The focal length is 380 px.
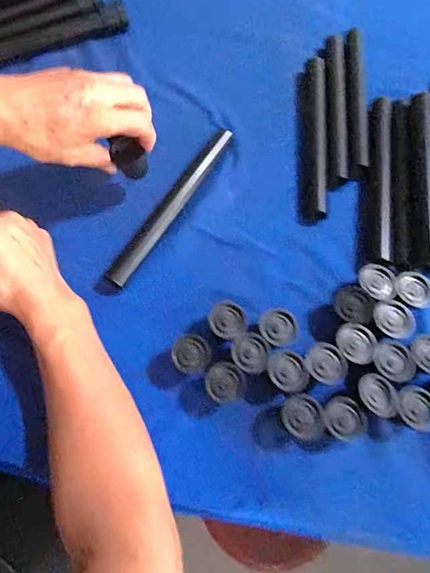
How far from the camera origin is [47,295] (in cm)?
33.5

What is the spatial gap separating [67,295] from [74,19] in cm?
38.7

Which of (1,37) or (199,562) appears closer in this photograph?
(1,37)

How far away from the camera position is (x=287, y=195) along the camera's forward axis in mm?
445

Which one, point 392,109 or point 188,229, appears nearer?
point 188,229

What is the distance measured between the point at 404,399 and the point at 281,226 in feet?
0.682

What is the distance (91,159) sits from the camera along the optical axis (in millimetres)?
354

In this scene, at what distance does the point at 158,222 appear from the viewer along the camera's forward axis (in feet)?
1.316

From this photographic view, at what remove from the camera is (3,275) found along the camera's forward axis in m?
0.321

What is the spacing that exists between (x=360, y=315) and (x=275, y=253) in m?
0.108

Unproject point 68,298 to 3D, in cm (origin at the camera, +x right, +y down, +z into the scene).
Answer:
(-13.9, 1.1, 35.6)

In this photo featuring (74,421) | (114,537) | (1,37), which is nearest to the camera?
(114,537)

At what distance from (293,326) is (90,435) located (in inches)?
7.85

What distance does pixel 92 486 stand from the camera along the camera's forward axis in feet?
0.949

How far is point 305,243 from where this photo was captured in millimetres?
425

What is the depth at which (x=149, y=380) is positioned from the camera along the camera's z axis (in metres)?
0.370

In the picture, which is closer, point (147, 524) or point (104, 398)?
point (147, 524)

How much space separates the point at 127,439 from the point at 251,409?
4.70 inches

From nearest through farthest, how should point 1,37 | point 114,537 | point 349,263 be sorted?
point 114,537, point 349,263, point 1,37

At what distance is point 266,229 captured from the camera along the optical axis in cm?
43.0

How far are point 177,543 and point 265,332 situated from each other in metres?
0.180

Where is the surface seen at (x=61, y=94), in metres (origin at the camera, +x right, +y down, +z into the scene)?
(-0.124, -0.156, 0.294)

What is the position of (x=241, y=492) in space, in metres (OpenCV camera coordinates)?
(0.023, 0.184, 0.354)
